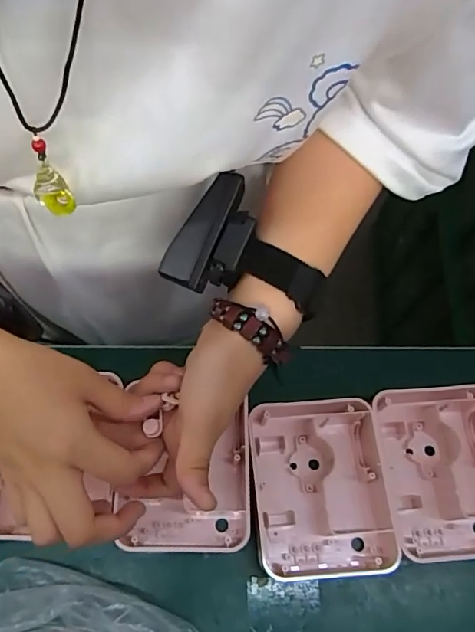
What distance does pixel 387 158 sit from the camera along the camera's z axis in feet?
0.946

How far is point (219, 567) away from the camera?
36.0 cm

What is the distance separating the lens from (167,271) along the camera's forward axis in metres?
0.289

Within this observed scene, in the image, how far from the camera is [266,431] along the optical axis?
0.399m

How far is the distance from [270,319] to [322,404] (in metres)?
0.144

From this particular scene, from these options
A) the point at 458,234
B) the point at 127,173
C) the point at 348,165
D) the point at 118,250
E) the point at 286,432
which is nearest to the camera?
the point at 127,173

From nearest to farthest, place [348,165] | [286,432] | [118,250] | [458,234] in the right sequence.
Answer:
[348,165] → [118,250] → [286,432] → [458,234]

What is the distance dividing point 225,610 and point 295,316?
0.231m

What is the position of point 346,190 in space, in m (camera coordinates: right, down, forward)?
(0.062, -0.071, 0.289)

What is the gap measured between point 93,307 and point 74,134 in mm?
182

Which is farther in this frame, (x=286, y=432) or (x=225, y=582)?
(x=286, y=432)

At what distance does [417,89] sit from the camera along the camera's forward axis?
10.08 inches

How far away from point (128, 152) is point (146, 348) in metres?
0.255

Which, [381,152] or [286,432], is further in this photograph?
[286,432]

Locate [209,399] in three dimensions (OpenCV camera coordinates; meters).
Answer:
(-0.016, 0.047, 0.265)

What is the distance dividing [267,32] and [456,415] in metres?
0.352

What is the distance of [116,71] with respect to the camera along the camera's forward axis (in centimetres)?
20.0

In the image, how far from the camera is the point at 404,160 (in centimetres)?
28.9

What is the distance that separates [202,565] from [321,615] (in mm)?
97

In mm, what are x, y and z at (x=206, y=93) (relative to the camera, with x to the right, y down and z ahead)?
(-13, -87, 200)

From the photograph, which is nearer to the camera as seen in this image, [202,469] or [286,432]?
[202,469]

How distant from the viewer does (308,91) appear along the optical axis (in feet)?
0.690

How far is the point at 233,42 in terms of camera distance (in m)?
0.180
